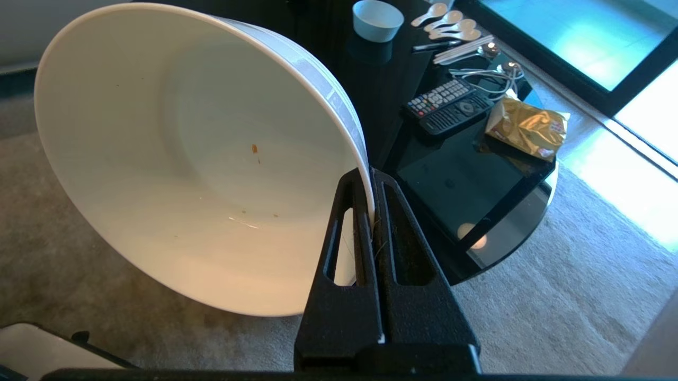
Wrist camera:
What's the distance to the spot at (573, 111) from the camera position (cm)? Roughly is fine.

Roughly 163 cm.

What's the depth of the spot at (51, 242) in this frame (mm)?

The camera is 846 mm from the spot at (51, 242).

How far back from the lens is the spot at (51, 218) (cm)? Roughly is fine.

Looks like 87 cm.

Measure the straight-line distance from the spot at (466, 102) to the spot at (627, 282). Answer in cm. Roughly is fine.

About 90 cm.

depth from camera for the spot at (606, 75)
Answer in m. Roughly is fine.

Around 1.58 m.

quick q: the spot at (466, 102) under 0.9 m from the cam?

yes

